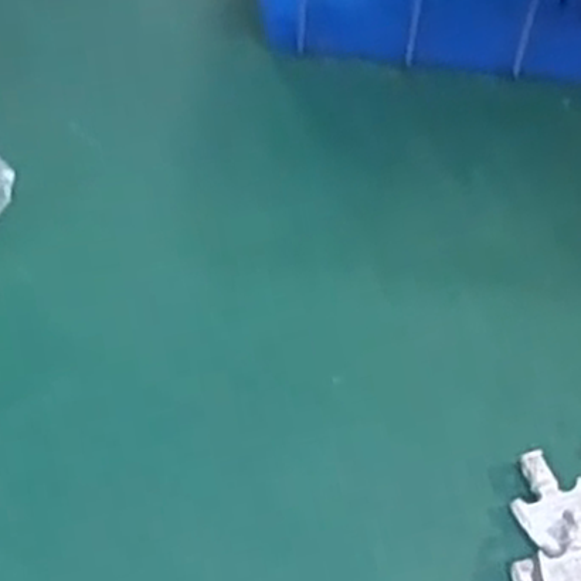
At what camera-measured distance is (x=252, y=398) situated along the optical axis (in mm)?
379

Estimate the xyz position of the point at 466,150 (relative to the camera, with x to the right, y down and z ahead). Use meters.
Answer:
(0.072, -0.057, 0.457)

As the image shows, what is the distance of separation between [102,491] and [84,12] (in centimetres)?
22.7

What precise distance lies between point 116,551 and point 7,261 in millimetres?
118

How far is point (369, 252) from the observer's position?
0.418 m

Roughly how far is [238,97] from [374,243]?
0.294 ft

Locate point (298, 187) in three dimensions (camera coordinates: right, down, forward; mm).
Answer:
(3, -39, 434)

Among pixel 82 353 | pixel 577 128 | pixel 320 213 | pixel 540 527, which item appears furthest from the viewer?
pixel 577 128

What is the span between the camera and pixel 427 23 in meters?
0.469

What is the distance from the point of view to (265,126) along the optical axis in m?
0.451

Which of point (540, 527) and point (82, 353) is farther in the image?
point (82, 353)

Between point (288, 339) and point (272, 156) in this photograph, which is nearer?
point (288, 339)

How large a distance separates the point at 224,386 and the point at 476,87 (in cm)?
18.6

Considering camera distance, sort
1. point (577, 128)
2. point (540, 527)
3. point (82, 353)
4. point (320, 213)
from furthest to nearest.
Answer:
point (577, 128), point (320, 213), point (82, 353), point (540, 527)

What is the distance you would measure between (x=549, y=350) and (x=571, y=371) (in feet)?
0.038

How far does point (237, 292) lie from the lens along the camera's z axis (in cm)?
40.4

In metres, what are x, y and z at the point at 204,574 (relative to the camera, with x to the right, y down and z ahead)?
(-0.026, 0.087, 0.342)

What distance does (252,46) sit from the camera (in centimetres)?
48.3

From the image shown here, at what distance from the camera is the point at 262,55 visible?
48.0 cm

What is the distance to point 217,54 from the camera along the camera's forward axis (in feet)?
1.565

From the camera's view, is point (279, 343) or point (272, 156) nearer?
point (279, 343)

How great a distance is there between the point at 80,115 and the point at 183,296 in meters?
0.098

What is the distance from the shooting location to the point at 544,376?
39.3cm
